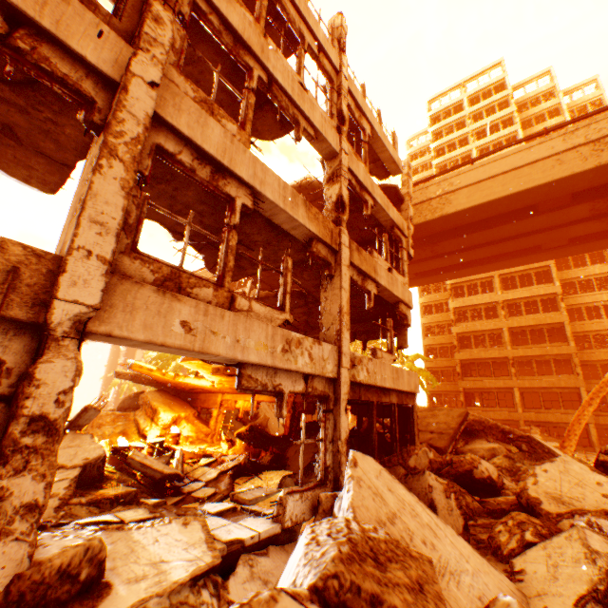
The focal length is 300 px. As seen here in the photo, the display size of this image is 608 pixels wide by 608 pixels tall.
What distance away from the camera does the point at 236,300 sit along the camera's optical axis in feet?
15.5

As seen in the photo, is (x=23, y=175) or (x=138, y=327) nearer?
(x=138, y=327)

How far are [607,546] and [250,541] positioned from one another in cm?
474

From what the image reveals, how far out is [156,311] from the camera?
11.8 feet

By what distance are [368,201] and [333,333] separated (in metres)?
5.15

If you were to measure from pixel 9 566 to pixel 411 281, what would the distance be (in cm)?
3283

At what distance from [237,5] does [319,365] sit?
714 centimetres

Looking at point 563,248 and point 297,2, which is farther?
point 563,248

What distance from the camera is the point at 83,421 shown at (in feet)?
25.9

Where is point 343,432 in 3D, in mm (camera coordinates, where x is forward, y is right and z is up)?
(6133, 795, -2597)

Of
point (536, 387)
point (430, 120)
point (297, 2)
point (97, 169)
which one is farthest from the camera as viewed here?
point (430, 120)

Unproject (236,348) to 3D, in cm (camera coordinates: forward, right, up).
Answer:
(443, -99, -64)

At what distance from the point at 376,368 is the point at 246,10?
8.50 meters

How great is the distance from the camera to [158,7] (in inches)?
169

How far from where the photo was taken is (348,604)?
2.25 metres

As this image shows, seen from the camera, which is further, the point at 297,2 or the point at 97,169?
the point at 297,2

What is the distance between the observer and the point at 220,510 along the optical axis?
16.9ft

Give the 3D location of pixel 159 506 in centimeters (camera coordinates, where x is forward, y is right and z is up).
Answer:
(539, -257, -360)

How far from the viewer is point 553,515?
508cm

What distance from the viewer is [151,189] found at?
5.68 m

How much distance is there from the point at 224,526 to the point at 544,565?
432 cm

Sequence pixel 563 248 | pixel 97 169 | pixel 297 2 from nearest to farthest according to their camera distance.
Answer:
pixel 97 169, pixel 297 2, pixel 563 248

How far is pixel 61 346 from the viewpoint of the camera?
2795 millimetres
